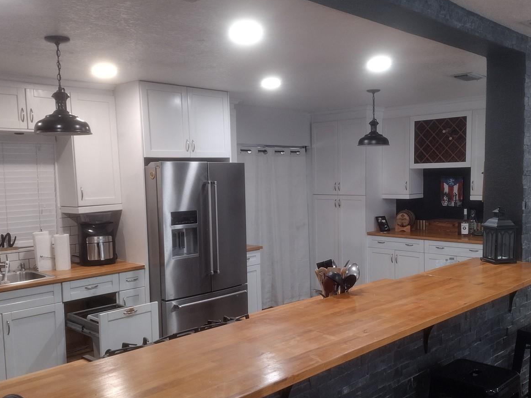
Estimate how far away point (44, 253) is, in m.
4.38
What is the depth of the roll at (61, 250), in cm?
452.0
